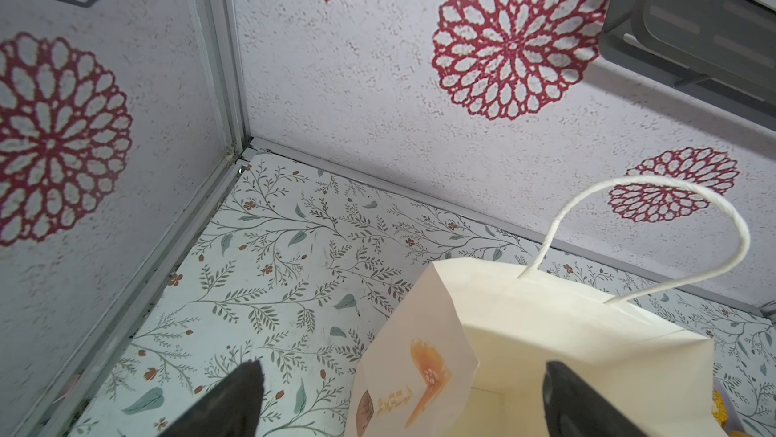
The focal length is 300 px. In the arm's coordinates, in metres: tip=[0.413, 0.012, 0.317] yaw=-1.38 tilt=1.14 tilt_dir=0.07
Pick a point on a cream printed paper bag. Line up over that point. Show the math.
Cream printed paper bag: pixel (446, 400)
Spot straight below the gripper: (327, 435)
Offset right in the image ≈ 0.044 m
Offset up in the image ≈ 0.004 m
Image right, in the arm's axes = (cos(yaw), sin(yaw)) = (cos(-1.38), sin(-1.38)) = (0.190, -0.982)
Image up, in the arm's axes = (-sin(yaw), cos(yaw)) = (0.982, 0.190)
Move = offset right × image right + offset up × image up = 0.044 × (0.190, -0.982) + 0.004 × (0.982, 0.190) = (0.012, -0.042) m
New position = tip + move = (0.413, 0.012) + (0.012, -0.042) = (0.425, -0.030) m
Distance to move = √(0.012² + (-0.042)²) = 0.044 m
Lined up before the move (within 0.02 m)? 0.044 ≥ 0.02, so no
